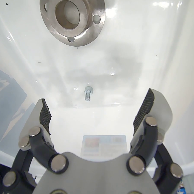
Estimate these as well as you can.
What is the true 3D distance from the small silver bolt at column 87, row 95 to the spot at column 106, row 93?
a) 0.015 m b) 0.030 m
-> b
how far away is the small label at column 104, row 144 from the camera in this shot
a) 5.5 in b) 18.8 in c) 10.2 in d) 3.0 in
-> a
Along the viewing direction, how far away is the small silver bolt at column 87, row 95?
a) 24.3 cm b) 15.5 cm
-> b
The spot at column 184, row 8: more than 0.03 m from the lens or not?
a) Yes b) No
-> a
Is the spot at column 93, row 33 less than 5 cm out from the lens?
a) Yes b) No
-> b
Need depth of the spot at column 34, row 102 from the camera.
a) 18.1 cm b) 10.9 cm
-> a
